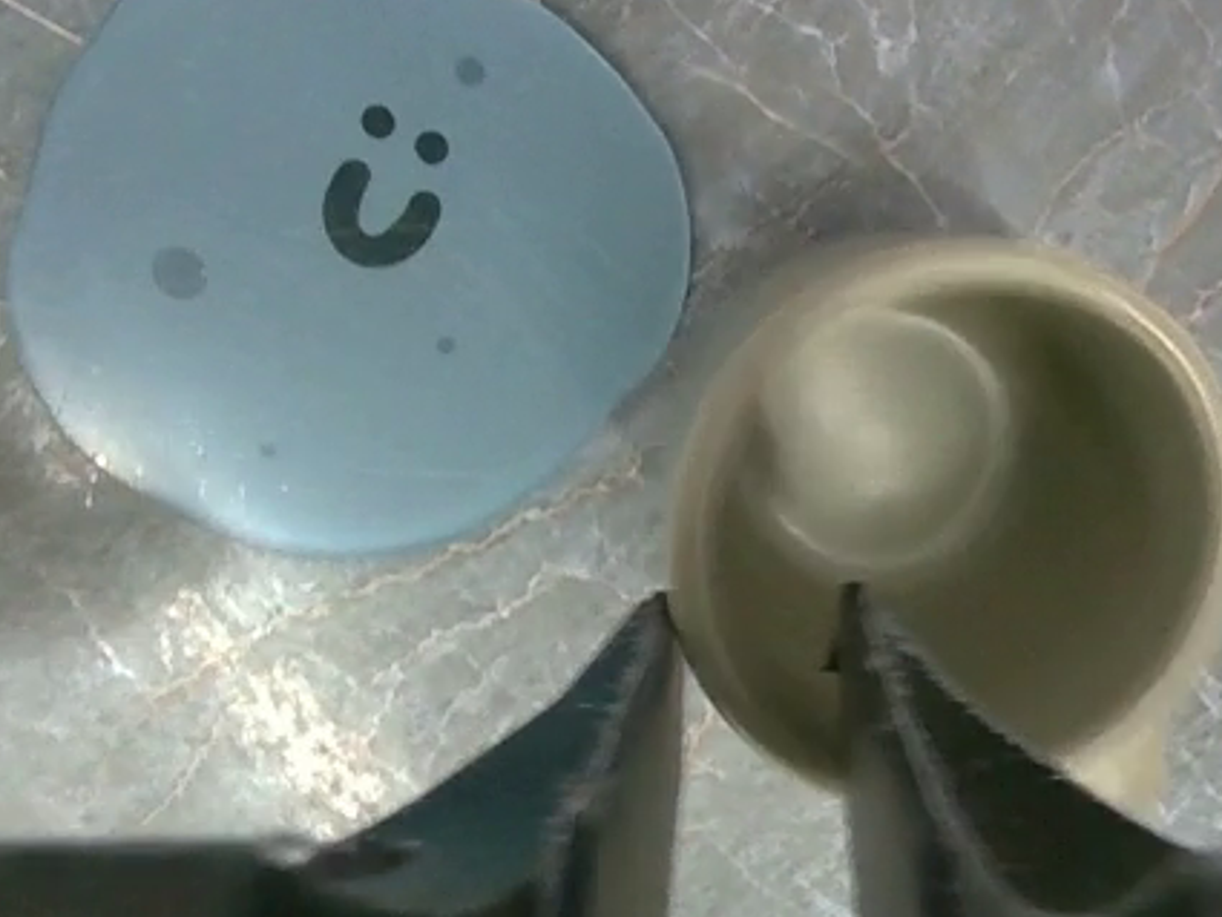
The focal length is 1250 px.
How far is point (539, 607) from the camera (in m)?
0.188
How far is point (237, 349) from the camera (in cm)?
17.1
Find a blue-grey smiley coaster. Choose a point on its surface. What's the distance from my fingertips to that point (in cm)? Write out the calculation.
Where the fingertips would meet: pixel (762, 624), depth ≈ 15.0 cm
Blue-grey smiley coaster: pixel (346, 280), depth ≈ 17.0 cm
Forward = object depth - fingertip depth = 17.0 - 15.0 = 2.0 cm
Right of the fingertips ≈ -5.7 cm
Down from the fingertips ≈ -4.5 cm
Total distance = √(forward² + right² + down²) = √(2.0² + (-5.7)² + (-4.5)²) = 7.5 cm
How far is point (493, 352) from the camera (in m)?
0.176
